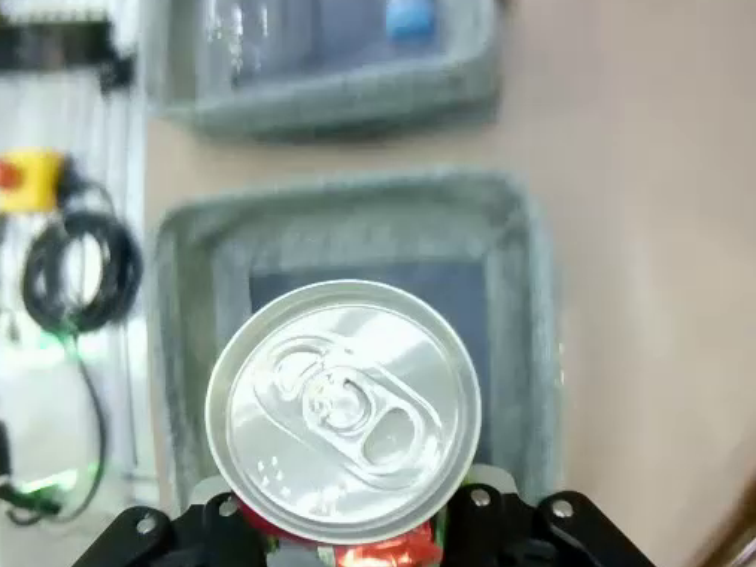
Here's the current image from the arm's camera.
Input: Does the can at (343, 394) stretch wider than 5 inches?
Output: No
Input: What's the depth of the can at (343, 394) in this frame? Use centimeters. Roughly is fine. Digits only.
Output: 10
